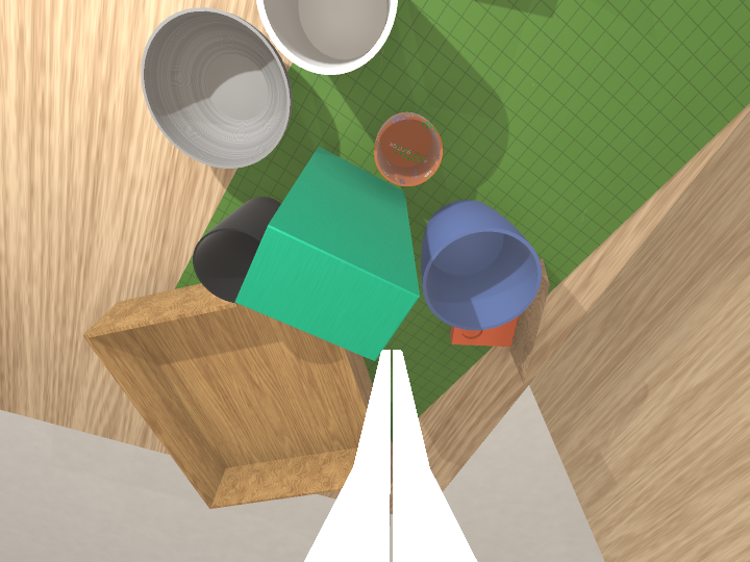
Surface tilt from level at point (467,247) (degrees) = 0
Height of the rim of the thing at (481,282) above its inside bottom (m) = 0.076
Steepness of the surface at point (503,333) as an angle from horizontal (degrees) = 0
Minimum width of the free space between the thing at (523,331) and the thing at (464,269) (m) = 0.026
